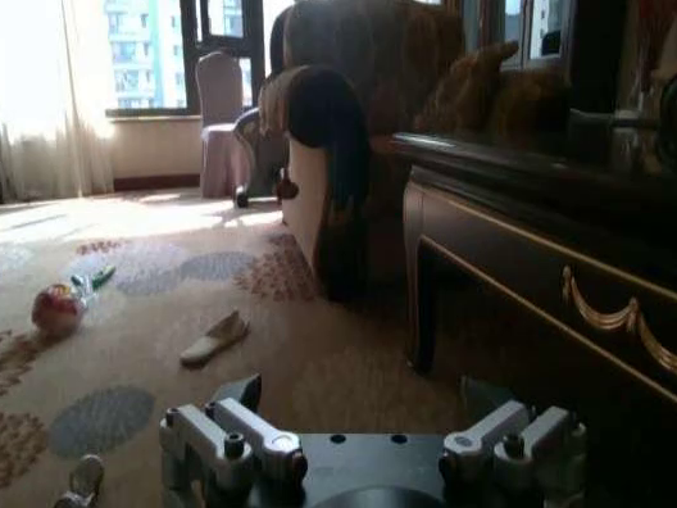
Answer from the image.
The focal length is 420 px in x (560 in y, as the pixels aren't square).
Let me know whether the dark carved wooden cabinet near 564,270 is farther from the camera than 0.5 m.
A. Yes
B. No
-> A. Yes
What's the depth to point 586,45?
A. 2.6 m
B. 13.0 m
C. 7.6 m
D. 4.4 m
-> A. 2.6 m
Which one is farther, camera-wise: point 51,407 or point 368,17?
A. point 51,407
B. point 368,17
-> B. point 368,17
How far back from the lens is point 516,286?
A. 2.8 m
B. 5.2 m
C. 0.8 m
D. 1.5 m
-> C. 0.8 m
Which is farther from the spot the photo was taken from, point 226,162 or point 632,213?
A. point 632,213
B. point 226,162
-> B. point 226,162
camera to point 162,64 distance pls
A. 1.8 m
B. 0.8 m
C. 8.0 m
D. 3.7 m
-> D. 3.7 m
Any idea how far point 516,286 is from point 51,407?
A. 2.3 m
B. 4.5 m
C. 0.6 m
D. 1.1 m
-> D. 1.1 m
